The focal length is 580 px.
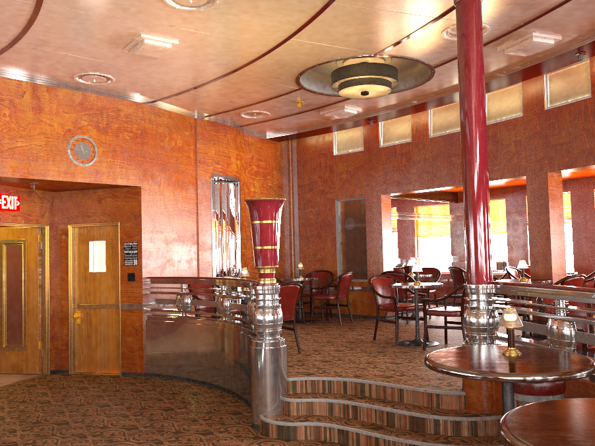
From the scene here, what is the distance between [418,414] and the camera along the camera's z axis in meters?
4.51

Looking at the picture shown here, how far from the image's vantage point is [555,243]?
7281mm

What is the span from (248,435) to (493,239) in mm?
7697

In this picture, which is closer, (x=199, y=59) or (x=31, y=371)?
(x=199, y=59)

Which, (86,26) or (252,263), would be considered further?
(252,263)

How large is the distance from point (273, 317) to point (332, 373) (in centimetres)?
85

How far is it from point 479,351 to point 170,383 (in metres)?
4.74

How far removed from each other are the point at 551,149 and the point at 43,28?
230 inches

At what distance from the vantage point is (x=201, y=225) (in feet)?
28.2

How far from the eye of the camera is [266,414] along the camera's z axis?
16.7 feet

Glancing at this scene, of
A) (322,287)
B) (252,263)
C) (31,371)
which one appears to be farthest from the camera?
(252,263)

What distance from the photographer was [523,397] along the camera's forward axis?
11.3 feet

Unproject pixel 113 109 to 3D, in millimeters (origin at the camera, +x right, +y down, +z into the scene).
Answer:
(-2326, -1428, 7408)

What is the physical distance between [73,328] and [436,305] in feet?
19.0

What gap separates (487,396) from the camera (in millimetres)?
4478

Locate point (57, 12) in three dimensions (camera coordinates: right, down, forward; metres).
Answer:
(-2.02, -1.77, 4.94)

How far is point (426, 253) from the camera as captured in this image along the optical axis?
35.5 ft

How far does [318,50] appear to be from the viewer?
237 inches

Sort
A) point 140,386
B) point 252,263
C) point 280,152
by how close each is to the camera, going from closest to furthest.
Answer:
point 140,386 → point 252,263 → point 280,152

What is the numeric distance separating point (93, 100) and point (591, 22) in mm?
5563

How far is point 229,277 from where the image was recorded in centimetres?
705

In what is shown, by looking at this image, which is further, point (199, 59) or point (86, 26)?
point (199, 59)

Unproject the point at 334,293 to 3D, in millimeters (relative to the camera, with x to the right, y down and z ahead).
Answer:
(596, 1152, 9498)
